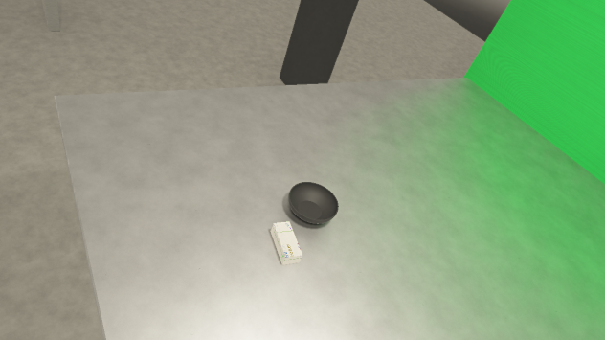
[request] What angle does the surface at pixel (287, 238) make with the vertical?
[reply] 90°
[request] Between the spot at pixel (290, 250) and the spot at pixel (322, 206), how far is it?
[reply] 13.8 centimeters
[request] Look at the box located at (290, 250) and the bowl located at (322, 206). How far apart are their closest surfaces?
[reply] 2.1 centimeters
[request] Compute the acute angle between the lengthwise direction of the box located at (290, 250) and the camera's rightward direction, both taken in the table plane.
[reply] 70°
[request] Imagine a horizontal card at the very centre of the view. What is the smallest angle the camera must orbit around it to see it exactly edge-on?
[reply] 40°
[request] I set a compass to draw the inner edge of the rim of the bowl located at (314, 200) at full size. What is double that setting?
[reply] 8.8 centimeters
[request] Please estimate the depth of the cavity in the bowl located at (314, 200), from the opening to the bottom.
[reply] 2.6 centimeters
